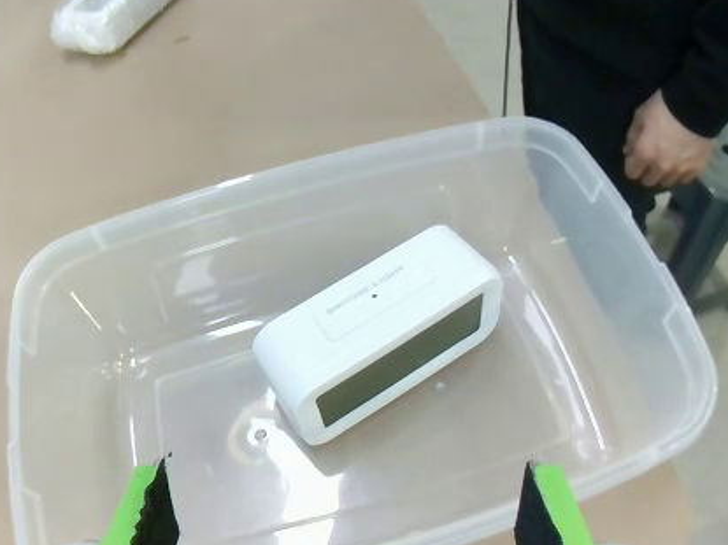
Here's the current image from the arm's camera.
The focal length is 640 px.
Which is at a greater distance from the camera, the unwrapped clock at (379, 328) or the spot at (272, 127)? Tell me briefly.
The farther one is the spot at (272, 127).
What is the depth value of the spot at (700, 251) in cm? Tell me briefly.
Roughly 115.4 centimeters from the viewpoint.
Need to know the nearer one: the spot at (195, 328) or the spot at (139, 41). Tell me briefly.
The spot at (195, 328) is closest.
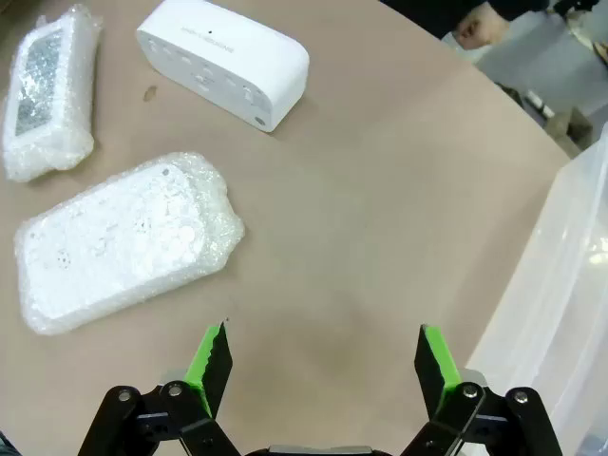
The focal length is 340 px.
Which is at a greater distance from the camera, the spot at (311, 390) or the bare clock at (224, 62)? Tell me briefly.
The farther one is the spot at (311, 390).
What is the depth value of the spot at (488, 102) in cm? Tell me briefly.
Roughly 30.3 centimeters from the viewpoint.
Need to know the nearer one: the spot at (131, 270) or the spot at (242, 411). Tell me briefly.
The spot at (131, 270) is closest.
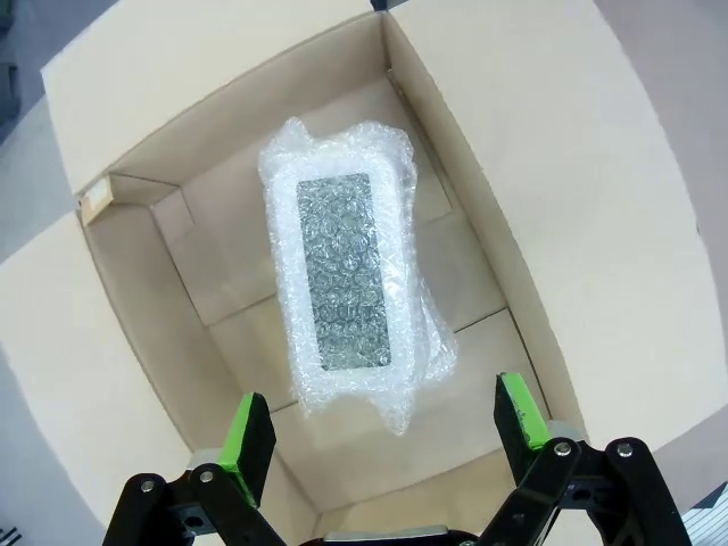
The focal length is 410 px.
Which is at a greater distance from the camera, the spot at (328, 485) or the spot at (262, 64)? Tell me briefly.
The farther one is the spot at (328, 485).
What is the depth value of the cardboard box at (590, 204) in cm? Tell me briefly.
Roughly 20.8 centimeters from the viewpoint.
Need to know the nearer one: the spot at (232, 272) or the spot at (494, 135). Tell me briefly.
The spot at (494, 135) is closest.
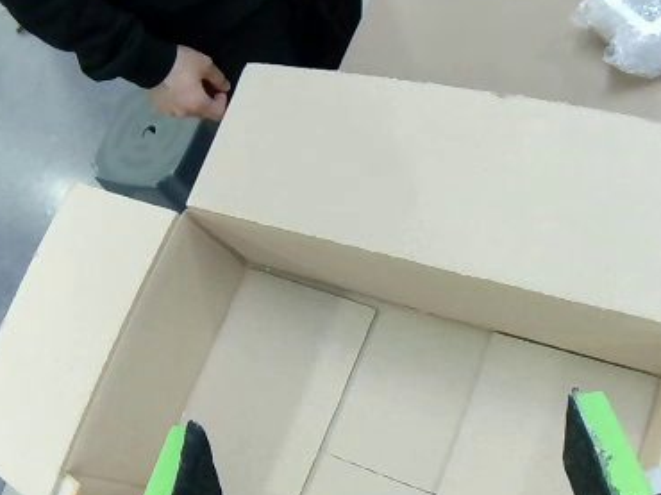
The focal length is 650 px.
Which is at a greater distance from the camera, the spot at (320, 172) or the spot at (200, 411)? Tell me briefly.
The farther one is the spot at (200, 411).
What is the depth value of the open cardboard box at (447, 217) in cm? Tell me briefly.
Roughly 38.4 centimeters from the viewpoint.
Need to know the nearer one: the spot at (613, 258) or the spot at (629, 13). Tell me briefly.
The spot at (613, 258) is closest.
